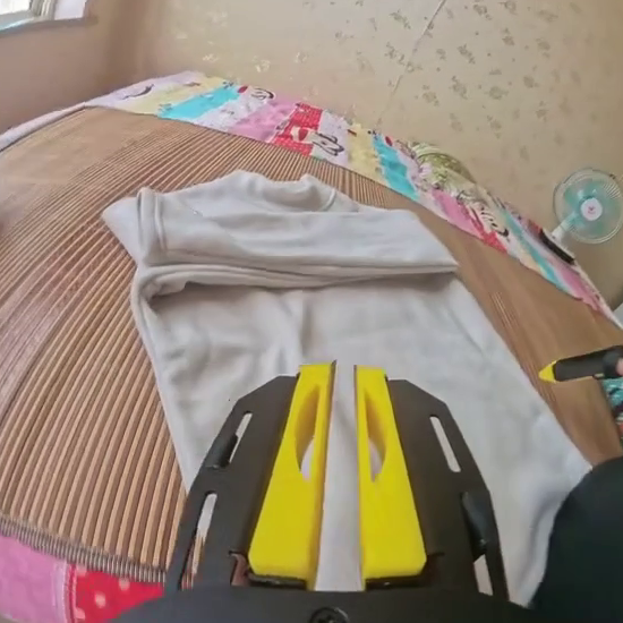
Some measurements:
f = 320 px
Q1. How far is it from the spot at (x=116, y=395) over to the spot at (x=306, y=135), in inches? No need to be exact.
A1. 40in

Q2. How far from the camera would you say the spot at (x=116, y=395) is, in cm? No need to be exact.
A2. 23cm

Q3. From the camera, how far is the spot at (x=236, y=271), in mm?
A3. 336mm

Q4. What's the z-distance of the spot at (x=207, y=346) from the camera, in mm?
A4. 280mm

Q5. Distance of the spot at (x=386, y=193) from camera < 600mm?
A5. no

